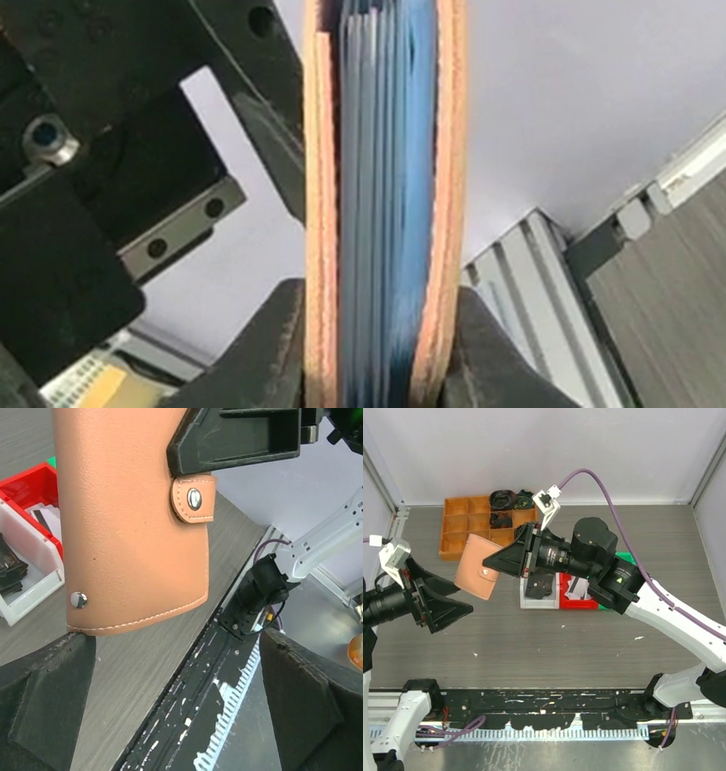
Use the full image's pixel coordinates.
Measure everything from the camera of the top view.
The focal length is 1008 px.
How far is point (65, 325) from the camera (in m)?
0.260
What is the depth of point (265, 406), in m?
0.098
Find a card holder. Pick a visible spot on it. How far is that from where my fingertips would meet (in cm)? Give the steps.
Where the fingertips would meet: pixel (373, 305), depth ≈ 14.9 cm
Card holder: pixel (379, 149), depth ≈ 12.7 cm
Forward = object depth - fingertip depth = 12.7 - 14.9 = -2.2 cm
Right of the fingertips ≈ 0.1 cm
Down from the fingertips ≈ -2.2 cm
Distance = √(forward² + right² + down²) = √((-2.2)² + 0.1² + (-2.2)²) = 3.1 cm
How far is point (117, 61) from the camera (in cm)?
25.0
